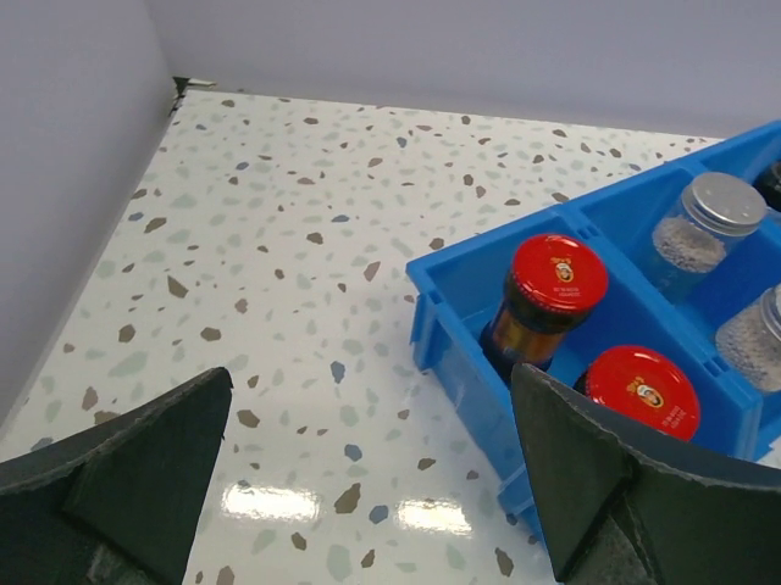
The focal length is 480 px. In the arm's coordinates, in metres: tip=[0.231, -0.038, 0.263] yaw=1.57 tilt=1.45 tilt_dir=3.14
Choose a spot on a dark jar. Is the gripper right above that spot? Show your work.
Dark jar: at (557, 279)
Spot straight below the gripper: (365, 522)
Error right in the image: about 0.125 m
Error up in the image: about 0.129 m
Image right, in the arm's axes = (cos(yaw), sin(yaw)) = (cos(1.57), sin(1.57)) = (0.001, 1.000)
Image up, in the arm's axes = (-sin(yaw), cos(yaw)) = (-1.000, 0.001)
Move = error right * image right + error up * image up = 0.125 * (0.001, 1.000) + 0.129 * (-1.000, 0.001) = (-0.129, 0.125) m
Target = tip + move = (0.231, -0.038) + (-0.129, 0.125) = (0.102, 0.087) m
Distance to move = sqrt((-0.129)^2 + 0.125^2) = 0.180 m
Lined up (within 0.02 m)? 0.180 >= 0.02, so no
